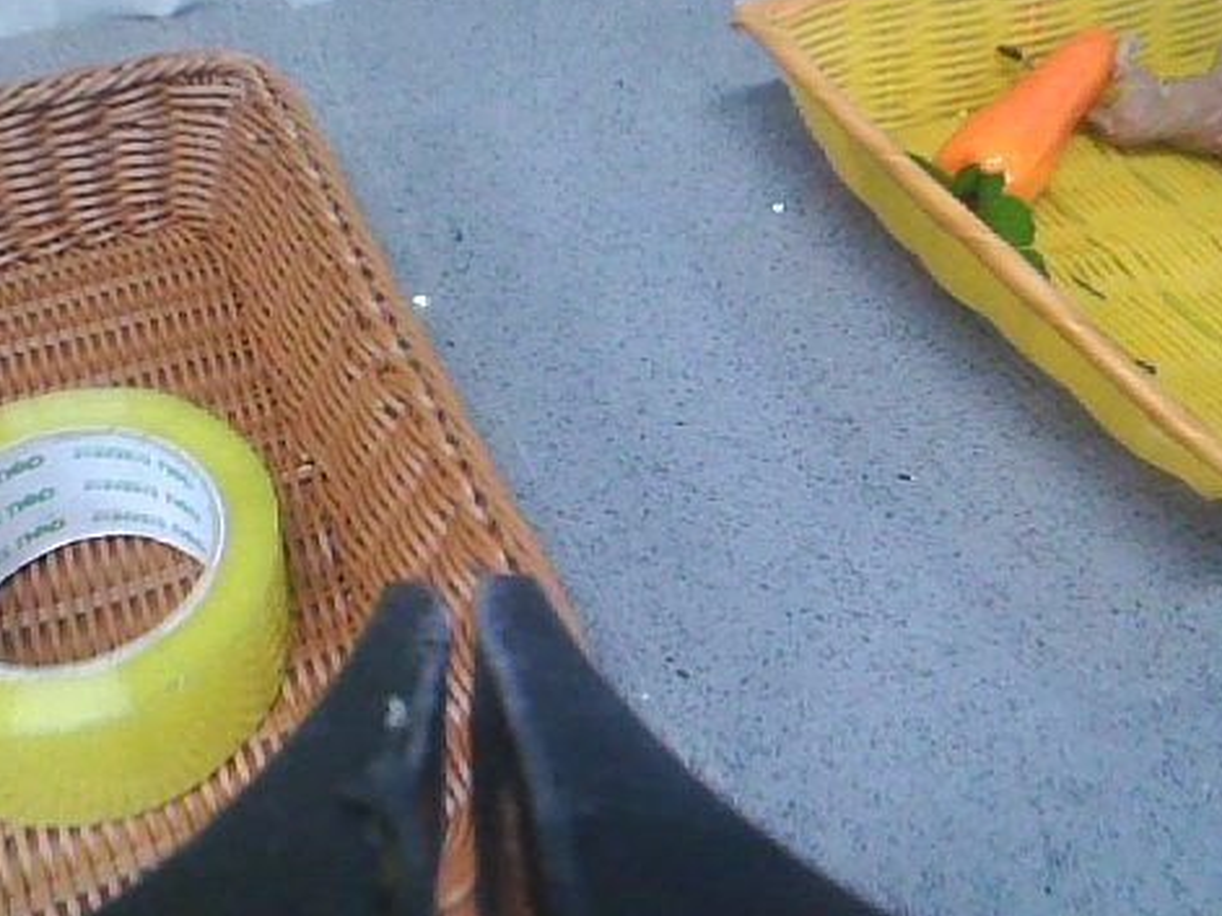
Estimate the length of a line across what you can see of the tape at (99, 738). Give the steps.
True size ≈ 11.5 cm
Edge pixels: (26, 401), (109, 816)
Apparent size = √((109 − 26)² + (816 − 401)²) = 423 px
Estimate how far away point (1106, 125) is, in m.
0.547
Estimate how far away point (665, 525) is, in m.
0.424
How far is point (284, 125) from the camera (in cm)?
45.0
